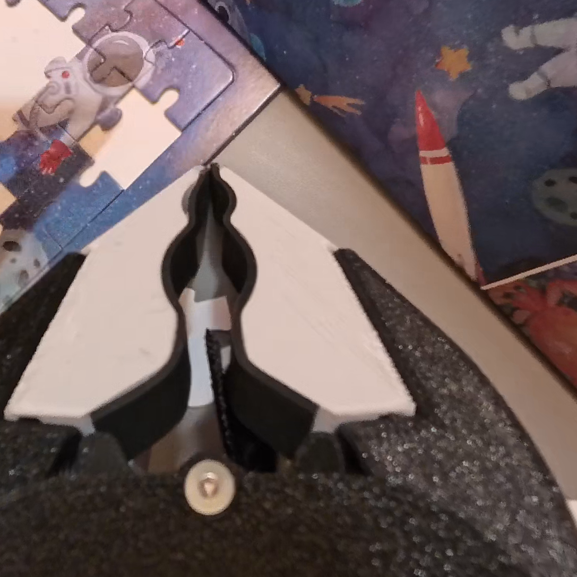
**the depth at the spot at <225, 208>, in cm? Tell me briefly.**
The camera sees the spot at <225, 208> at a depth of 11.7cm.

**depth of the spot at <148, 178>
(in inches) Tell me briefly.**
Relative to the camera, the spot at <148, 178> sits at a depth of 5.8in.

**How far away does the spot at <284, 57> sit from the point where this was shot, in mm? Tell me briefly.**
The spot at <284, 57> appears at a camera distance of 141mm.

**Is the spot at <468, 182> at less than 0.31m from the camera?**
yes

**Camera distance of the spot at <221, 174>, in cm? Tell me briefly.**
The spot at <221, 174> sits 12.1cm from the camera.

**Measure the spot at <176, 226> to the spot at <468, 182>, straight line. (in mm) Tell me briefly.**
The actual distance between the spot at <176, 226> and the spot at <468, 182> is close to 84mm.

